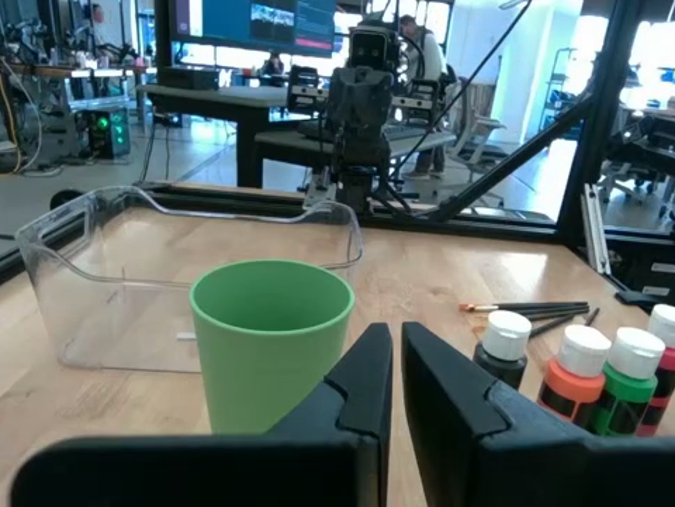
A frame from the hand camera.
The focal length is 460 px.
**how far away is the spot at pixel (443, 376) from the camera in this shot
In meters, please.**
0.076 m

**How do the spot at pixel (401, 471) and the spot at pixel (76, 107) compare, which is closer to the camera?**
The spot at pixel (401, 471)

**How far back from the lens is the spot at pixel (191, 200) (meters)?**
0.758 m

**Which of these is closer to the viewer: the spot at pixel (221, 355) or the spot at pixel (466, 371)?**
The spot at pixel (466, 371)

